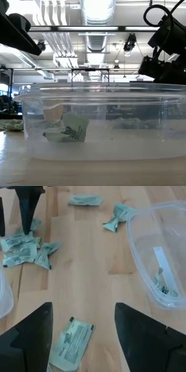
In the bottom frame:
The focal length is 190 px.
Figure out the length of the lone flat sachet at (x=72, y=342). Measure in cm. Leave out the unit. 5.8
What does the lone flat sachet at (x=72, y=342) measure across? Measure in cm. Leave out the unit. 3.5
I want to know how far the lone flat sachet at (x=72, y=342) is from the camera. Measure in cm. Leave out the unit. 22.2
